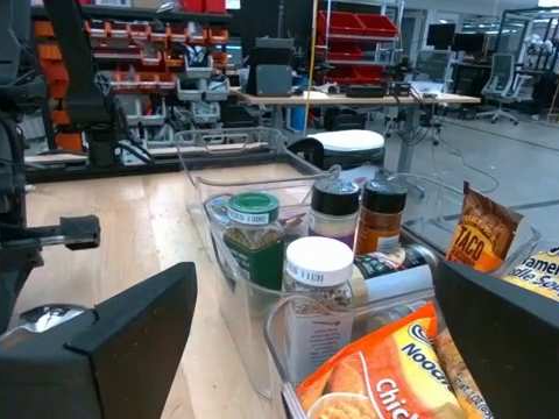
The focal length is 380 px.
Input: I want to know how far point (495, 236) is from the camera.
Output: about 0.30 metres
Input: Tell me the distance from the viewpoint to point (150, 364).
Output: about 0.08 metres
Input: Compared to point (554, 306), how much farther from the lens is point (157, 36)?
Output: about 2.00 metres
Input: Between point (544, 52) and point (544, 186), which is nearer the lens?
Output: point (544, 186)
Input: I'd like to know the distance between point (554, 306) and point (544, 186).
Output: about 3.93 metres
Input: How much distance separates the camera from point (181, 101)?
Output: about 2.32 metres
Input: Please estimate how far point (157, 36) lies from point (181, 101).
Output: about 0.39 metres
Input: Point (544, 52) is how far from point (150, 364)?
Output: about 6.48 metres
